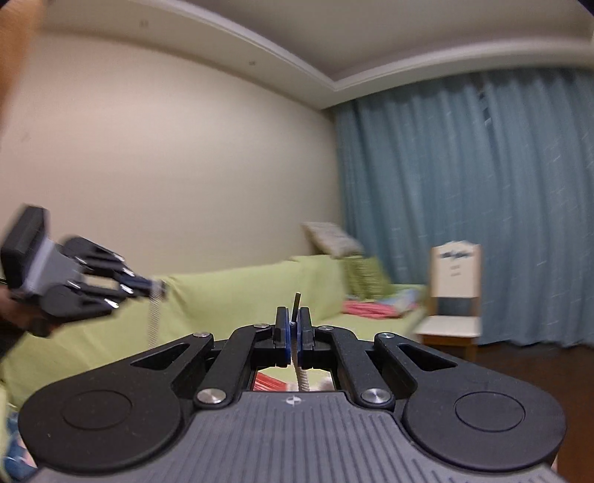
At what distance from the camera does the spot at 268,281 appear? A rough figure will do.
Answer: The depth is 168 cm.
